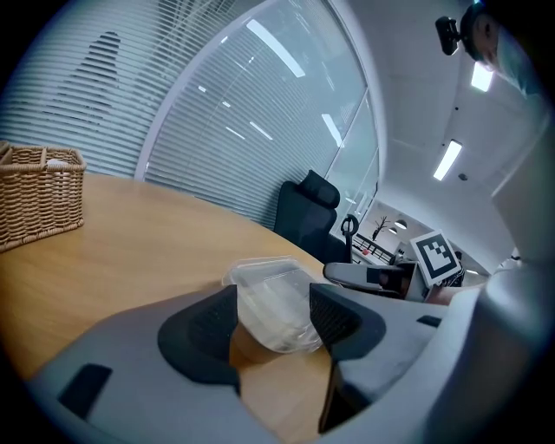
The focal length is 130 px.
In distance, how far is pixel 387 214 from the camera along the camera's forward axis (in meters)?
3.331

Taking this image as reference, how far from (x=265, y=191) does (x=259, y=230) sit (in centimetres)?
32.5

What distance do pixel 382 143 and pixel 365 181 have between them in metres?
0.827

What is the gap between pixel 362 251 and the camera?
1483mm

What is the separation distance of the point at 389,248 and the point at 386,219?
1.339 m

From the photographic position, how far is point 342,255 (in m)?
0.895

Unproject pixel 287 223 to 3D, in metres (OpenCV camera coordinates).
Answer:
(0.067, 0.009, 0.822)

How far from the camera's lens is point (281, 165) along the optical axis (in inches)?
29.21

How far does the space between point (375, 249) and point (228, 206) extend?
4.428 meters

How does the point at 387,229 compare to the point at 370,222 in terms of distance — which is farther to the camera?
the point at 387,229

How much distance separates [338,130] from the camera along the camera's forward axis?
2.928 feet

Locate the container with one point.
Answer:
[272,303]

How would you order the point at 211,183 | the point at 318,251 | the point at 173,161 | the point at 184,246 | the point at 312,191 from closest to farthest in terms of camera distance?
1. the point at 184,246
2. the point at 173,161
3. the point at 211,183
4. the point at 312,191
5. the point at 318,251

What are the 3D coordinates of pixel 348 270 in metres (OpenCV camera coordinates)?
(0.101, 0.070, 0.167)

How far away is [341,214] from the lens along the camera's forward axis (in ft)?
6.098

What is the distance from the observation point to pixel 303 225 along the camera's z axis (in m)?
0.882

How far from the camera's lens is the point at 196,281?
161mm

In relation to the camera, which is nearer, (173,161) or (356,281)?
(356,281)
